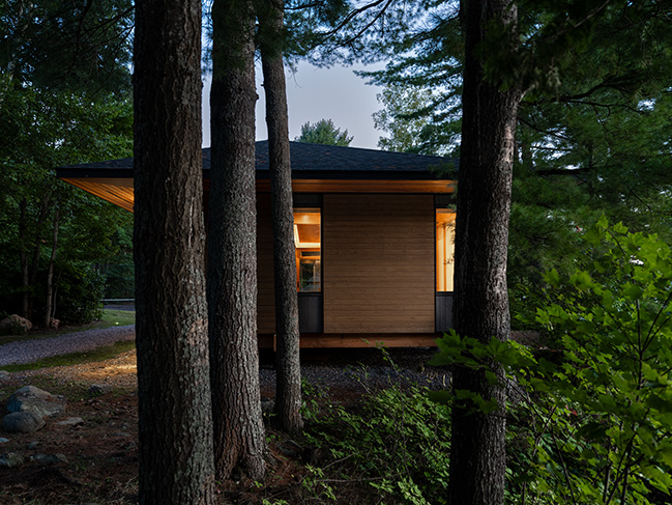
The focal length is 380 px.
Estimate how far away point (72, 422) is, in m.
3.40
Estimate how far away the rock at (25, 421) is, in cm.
319.1
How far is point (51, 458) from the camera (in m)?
2.60
